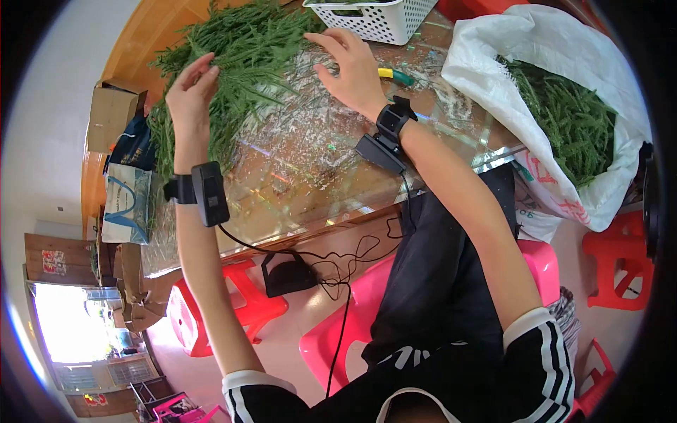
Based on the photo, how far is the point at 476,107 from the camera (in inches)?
9.76

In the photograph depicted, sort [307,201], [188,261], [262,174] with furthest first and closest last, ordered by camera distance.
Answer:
1. [262,174]
2. [307,201]
3. [188,261]

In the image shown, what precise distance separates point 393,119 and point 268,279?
95.9 centimetres

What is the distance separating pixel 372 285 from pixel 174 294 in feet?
2.506

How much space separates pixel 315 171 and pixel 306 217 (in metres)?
0.077

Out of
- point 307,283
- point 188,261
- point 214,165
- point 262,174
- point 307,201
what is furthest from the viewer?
point 307,283

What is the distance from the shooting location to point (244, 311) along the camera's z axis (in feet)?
2.617

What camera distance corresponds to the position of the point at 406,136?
0.239m

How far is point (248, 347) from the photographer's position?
215 millimetres

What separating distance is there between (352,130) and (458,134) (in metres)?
0.165

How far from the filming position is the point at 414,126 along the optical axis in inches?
9.38

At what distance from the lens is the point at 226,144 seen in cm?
45.7

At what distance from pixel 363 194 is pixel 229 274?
0.868 m

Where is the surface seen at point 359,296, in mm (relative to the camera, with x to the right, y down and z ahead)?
(74, 220, 508)

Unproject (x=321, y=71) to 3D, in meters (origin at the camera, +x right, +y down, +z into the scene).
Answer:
(-0.011, -0.180, 0.242)

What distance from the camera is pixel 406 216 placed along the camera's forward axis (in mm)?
448

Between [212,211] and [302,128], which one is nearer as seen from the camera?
[212,211]

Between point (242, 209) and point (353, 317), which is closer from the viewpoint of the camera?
point (242, 209)

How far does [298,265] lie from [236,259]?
1.147 feet

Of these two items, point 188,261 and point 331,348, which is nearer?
point 188,261

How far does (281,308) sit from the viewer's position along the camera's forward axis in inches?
36.38

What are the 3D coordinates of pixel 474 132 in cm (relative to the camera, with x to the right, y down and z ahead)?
(20.6, -10.9, 24.3)

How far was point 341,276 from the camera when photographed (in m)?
0.835
